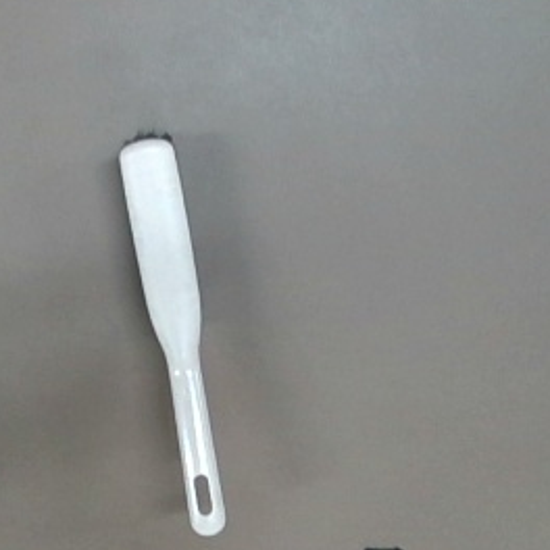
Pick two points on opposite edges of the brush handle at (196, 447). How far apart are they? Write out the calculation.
True size: about 11.7 cm
Edges: (184, 369), (210, 534)
Size in pixels = sqrt((210 - 184)^2 + (534 - 369)^2) = 167 px
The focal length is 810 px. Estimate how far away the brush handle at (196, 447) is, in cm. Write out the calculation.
Depth = focal length * true size / size in pixels = 810 * 11.7 / 167 = 56.7 cm
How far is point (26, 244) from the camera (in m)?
0.607
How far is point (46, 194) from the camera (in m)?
0.599
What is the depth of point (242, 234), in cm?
60.2
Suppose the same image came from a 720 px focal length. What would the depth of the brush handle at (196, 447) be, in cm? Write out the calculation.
Depth = focal length * true size / size in pixels = 720 * 11.7 / 167 = 50.4 cm
